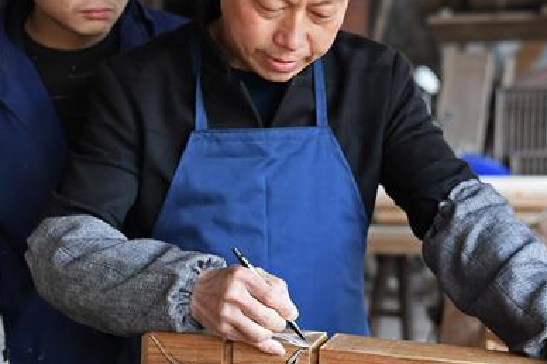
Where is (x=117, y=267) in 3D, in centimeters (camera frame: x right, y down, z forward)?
(-23, 12, 167)

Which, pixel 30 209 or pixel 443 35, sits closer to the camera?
pixel 30 209

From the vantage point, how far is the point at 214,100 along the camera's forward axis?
6.23 feet

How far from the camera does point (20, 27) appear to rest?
2.34 m

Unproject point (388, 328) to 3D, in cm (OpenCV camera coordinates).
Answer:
(72, 91, 727)

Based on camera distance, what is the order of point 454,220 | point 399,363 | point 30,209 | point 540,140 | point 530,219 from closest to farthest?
point 399,363, point 454,220, point 30,209, point 530,219, point 540,140

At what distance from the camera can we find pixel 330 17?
1.79 m

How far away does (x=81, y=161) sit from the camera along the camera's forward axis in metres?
1.86

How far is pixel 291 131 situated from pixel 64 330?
0.63 meters

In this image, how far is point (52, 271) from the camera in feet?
5.68

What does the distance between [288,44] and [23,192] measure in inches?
27.1

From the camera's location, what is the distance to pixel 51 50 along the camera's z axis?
92.0 inches

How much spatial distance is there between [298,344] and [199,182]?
0.46 m

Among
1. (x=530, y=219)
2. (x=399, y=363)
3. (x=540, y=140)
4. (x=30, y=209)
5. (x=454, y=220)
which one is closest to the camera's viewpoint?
(x=399, y=363)

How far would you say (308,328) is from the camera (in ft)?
6.24

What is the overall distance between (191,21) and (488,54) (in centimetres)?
748

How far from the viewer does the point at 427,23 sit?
9416 mm

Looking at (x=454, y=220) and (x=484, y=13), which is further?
(x=484, y=13)

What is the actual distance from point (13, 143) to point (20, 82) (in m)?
0.12

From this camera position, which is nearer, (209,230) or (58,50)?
(209,230)

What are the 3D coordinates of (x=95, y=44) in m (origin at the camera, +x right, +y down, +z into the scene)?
(-0.37, -0.28, 2.35)

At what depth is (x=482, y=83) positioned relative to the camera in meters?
9.17

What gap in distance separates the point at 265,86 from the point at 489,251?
1.52ft
